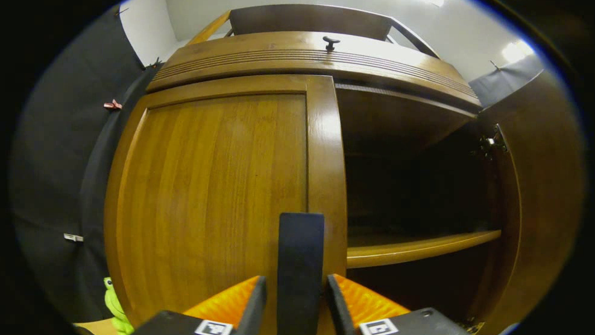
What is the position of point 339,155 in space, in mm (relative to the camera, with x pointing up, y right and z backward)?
(13, 38, -173)

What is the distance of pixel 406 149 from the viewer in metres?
0.426

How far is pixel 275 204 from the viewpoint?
162mm

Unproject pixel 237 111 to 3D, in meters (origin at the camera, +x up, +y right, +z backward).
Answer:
(0.070, -0.064, -0.195)

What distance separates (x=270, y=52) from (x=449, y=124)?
0.330 m

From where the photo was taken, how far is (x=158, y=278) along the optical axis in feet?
0.419

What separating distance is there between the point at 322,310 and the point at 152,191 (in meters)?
0.207

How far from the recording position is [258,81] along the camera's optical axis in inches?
8.21

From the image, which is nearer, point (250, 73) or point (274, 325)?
point (274, 325)

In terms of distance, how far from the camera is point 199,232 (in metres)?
0.150

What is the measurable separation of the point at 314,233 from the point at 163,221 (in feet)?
0.488

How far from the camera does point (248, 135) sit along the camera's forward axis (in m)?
0.184

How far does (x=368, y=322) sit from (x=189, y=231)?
6.46 inches

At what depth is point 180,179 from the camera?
0.167m

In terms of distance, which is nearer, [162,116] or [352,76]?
[162,116]

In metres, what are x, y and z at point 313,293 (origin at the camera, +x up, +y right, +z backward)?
(-0.094, 0.011, -0.102)

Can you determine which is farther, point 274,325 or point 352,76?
point 352,76

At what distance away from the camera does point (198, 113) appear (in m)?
0.194

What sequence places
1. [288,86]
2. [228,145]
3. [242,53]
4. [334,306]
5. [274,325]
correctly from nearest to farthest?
[334,306] < [274,325] < [228,145] < [288,86] < [242,53]

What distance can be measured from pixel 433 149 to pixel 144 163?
1.804ft

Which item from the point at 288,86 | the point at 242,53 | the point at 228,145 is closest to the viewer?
the point at 228,145

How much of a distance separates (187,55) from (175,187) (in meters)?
0.276

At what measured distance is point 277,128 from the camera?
0.614 ft
